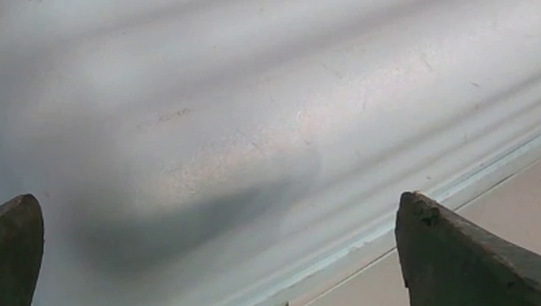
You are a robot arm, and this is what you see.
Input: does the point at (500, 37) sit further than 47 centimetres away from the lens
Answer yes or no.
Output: no
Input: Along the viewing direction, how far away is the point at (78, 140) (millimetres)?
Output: 167
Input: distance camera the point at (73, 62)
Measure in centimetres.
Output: 17.4
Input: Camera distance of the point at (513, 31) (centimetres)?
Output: 24.0
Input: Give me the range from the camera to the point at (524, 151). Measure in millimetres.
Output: 344
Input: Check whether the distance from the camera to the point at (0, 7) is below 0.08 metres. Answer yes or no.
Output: no
